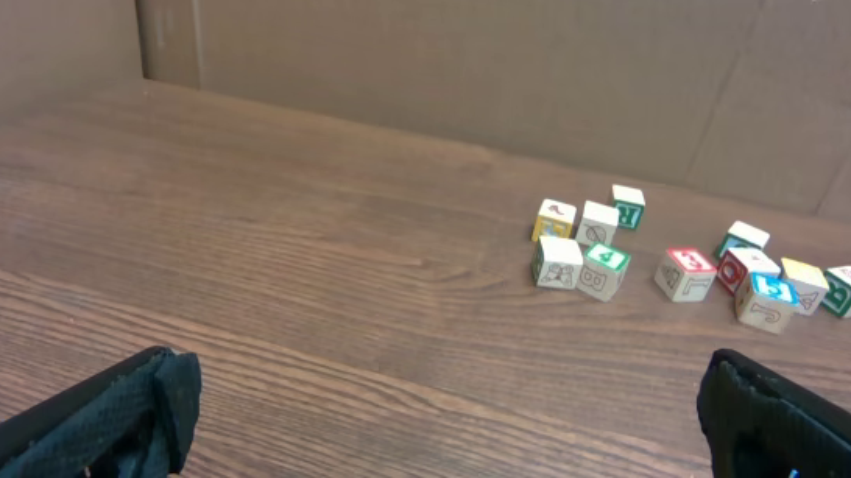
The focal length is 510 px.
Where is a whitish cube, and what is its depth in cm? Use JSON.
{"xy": [607, 260], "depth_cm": 38.8}
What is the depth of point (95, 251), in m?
0.370
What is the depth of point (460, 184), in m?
0.535
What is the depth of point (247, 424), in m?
0.267
